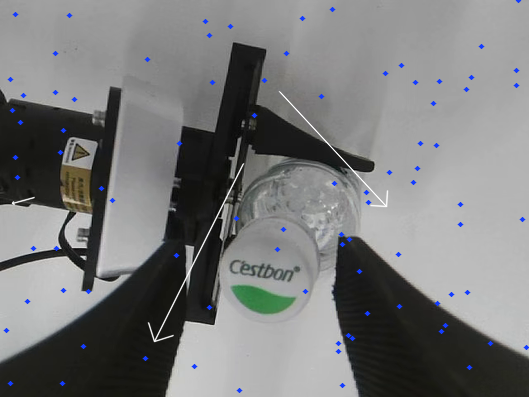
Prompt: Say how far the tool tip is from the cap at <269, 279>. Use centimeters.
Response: roughly 1.0 cm

